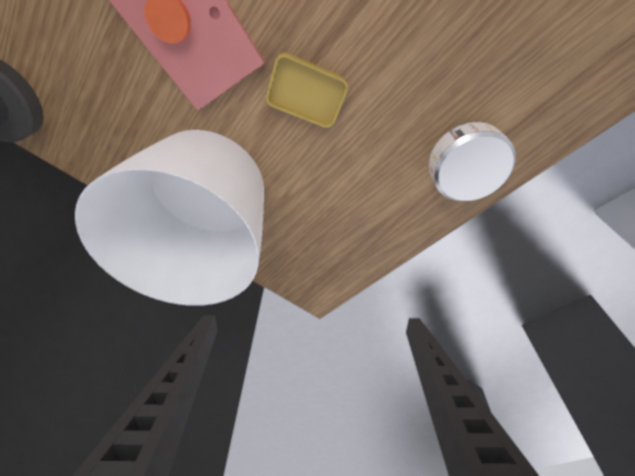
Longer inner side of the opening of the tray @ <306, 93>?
About 0.072 metres
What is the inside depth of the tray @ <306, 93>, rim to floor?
About 0.009 metres
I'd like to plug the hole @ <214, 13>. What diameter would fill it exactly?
About 0.010 metres
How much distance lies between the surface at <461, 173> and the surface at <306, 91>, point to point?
About 0.191 metres
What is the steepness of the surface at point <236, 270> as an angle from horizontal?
About 84 deg
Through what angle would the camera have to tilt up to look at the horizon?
About 51 deg
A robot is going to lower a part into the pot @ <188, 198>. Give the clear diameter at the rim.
About 0.170 metres
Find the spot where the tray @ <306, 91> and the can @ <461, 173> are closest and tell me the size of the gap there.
About 0.118 metres
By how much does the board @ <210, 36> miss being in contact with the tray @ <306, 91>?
About 0.010 metres
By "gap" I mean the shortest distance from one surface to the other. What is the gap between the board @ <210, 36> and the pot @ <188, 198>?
About 0.023 metres
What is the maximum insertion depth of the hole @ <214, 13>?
About 0.005 metres
